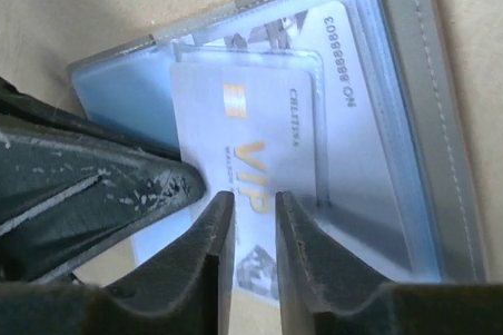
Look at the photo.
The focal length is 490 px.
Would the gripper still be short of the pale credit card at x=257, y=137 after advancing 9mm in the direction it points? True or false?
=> true
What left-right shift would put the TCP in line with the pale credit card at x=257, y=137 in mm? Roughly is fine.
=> It's 1mm right.
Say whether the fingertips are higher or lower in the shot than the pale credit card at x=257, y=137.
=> The fingertips are lower in the shot.
